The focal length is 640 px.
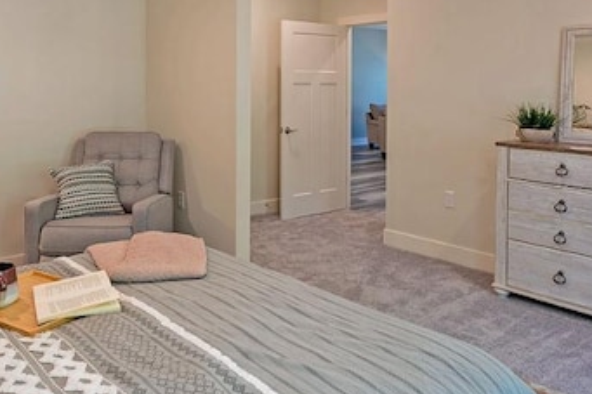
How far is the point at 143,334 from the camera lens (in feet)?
5.50

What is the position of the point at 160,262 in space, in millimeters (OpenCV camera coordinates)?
(-464, 224, 2188)

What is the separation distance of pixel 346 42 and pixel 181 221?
3.02m

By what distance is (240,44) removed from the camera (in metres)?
4.07

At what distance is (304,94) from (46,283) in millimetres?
4697

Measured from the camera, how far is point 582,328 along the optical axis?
11.8 feet

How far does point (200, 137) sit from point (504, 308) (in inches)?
89.4

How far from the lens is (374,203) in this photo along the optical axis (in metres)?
7.20

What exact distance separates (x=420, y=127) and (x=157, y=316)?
364cm

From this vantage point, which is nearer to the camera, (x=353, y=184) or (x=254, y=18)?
(x=254, y=18)

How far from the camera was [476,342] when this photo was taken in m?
3.40

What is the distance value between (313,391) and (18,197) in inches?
147

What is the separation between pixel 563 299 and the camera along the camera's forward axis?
379cm

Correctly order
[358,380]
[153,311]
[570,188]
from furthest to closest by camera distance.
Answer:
[570,188] > [153,311] > [358,380]

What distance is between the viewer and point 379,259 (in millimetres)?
4950

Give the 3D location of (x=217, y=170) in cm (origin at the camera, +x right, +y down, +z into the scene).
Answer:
(-53, -18, 434)

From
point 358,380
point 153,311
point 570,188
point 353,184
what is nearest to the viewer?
point 358,380

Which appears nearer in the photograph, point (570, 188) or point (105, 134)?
point (570, 188)

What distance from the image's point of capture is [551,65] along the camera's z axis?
4198mm

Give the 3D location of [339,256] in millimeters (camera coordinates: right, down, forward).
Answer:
(335, 458, 5053)

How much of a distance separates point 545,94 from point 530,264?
3.75ft

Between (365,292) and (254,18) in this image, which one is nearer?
(365,292)

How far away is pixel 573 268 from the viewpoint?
3720 millimetres
